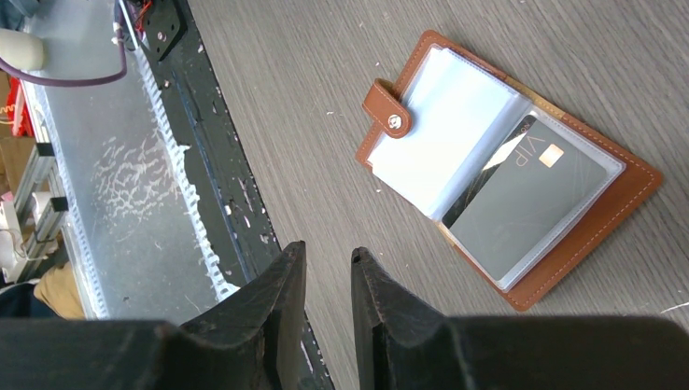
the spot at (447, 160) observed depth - 10.3 inches
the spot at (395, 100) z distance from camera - 10.5 inches
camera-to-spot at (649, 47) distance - 8.1 inches
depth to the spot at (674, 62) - 7.9 inches
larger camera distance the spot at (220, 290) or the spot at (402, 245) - the spot at (220, 290)
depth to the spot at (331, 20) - 12.9 inches
